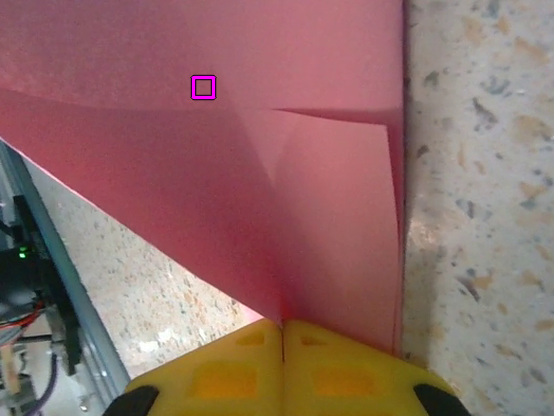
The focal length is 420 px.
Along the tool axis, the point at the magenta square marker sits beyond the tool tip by 15 mm.
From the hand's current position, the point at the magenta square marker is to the left.
